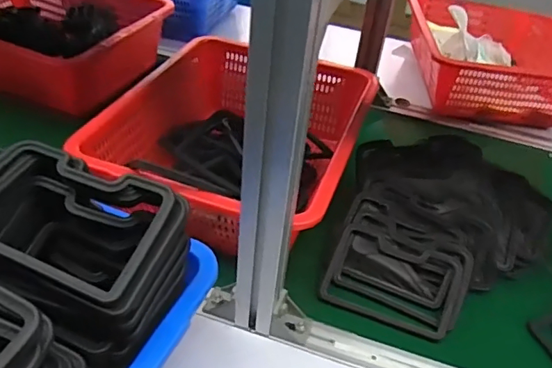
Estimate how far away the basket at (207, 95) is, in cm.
69.0
